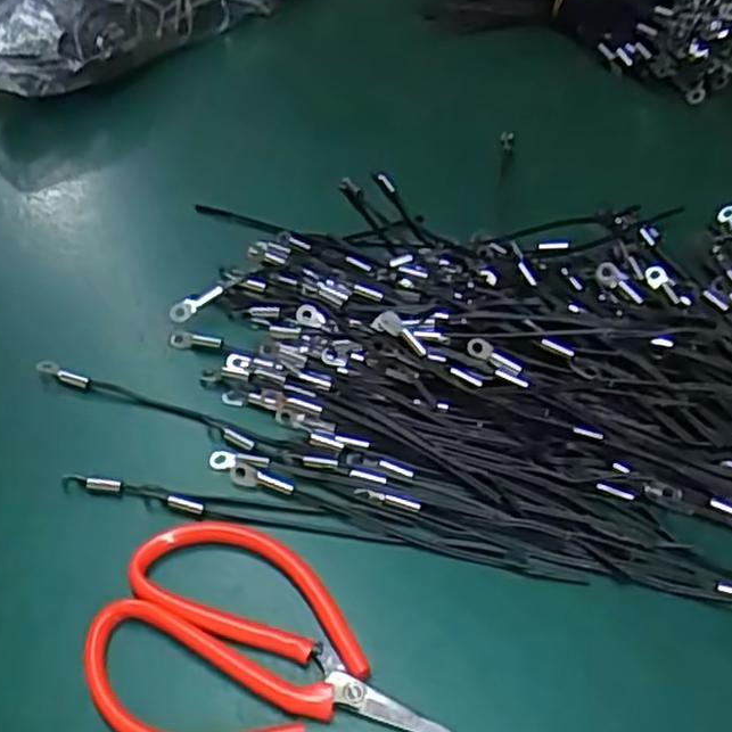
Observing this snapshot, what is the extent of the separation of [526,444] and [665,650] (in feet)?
0.260

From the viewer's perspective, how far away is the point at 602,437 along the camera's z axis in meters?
0.284

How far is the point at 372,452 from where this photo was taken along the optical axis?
28.5cm

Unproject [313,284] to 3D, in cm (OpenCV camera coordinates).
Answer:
(-2.2, -3.4, 33.7)

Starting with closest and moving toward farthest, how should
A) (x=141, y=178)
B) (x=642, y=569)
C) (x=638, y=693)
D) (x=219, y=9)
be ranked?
1. (x=638, y=693)
2. (x=642, y=569)
3. (x=141, y=178)
4. (x=219, y=9)

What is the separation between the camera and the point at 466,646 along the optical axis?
244 millimetres

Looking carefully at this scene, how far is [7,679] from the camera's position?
0.763 feet

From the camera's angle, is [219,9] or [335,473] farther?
[219,9]

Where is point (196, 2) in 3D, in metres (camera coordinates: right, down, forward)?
(-0.097, -0.205, 0.468)

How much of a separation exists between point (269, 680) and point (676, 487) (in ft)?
0.498

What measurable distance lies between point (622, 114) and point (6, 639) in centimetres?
40.6

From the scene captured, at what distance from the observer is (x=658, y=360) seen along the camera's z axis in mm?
301

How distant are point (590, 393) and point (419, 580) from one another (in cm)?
9.4

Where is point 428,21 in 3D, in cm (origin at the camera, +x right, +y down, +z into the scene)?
(3.8, -21.2, 51.7)

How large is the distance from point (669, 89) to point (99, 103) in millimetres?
303

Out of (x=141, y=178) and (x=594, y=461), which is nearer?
(x=594, y=461)

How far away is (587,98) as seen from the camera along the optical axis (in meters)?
0.467

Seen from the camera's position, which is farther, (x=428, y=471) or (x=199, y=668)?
(x=428, y=471)

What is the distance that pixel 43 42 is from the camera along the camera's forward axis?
1.326 ft

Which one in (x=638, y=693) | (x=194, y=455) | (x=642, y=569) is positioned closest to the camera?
(x=638, y=693)

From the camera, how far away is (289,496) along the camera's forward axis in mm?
276

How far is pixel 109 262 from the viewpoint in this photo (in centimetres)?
36.1

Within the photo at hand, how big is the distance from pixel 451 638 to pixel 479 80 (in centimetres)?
36.6
